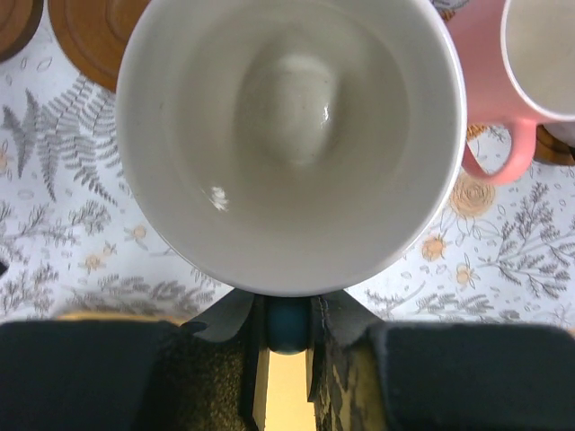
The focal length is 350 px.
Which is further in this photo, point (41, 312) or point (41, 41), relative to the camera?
point (41, 312)

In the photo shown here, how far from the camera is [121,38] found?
0.235 metres

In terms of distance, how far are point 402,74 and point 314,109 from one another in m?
0.041

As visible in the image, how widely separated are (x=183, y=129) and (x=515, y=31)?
9.51 inches

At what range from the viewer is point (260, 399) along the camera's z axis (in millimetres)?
82

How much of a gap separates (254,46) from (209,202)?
0.054 m

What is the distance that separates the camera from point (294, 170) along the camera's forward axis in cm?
13.7

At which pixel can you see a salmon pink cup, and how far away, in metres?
(503, 82), 0.168 metres

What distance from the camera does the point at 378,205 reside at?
103 mm

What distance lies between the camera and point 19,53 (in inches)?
9.30

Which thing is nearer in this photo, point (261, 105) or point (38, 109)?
point (261, 105)

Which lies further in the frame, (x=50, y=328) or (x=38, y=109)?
(x=38, y=109)

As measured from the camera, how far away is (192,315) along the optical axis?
276 millimetres

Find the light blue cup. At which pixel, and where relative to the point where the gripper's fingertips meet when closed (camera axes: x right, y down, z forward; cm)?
[287, 135], offset (0.0, -5.2, -1.1)

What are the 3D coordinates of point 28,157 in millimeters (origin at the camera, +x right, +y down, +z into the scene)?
(-186, -44, 246)

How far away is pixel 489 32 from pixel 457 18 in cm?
4.7

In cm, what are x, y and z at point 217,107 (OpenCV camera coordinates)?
(-2.4, -3.7, 11.6)

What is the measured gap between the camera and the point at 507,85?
167mm

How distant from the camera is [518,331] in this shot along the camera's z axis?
3.3 cm
